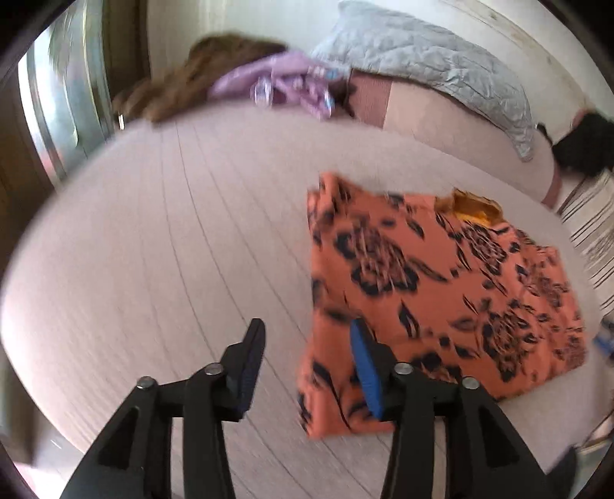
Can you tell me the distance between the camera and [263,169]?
0.309 meters

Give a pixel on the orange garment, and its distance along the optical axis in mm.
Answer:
(434, 292), 199 mm

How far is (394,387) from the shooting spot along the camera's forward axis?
0.073 m

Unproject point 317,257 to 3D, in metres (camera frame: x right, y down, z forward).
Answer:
(0.009, -0.005, 0.196)

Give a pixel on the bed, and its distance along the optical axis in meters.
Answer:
[184, 238], 0.228 meters

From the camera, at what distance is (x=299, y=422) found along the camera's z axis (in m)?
0.145

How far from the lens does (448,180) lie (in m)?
0.380

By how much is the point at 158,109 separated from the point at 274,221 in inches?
16.94

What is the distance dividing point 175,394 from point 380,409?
0.240 feet

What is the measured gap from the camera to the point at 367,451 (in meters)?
0.135

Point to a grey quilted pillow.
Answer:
(434, 65)

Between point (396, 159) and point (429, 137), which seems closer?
point (396, 159)

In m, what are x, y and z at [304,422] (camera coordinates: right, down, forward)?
(-0.001, 0.112, 0.140)

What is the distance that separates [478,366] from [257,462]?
8.03 inches

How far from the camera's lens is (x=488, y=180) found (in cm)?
44.9

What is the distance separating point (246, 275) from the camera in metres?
0.211

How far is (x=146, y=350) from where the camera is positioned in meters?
0.156

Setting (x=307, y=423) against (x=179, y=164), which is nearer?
(x=307, y=423)

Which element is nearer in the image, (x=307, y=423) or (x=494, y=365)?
(x=307, y=423)

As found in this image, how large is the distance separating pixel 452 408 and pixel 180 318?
0.652ft
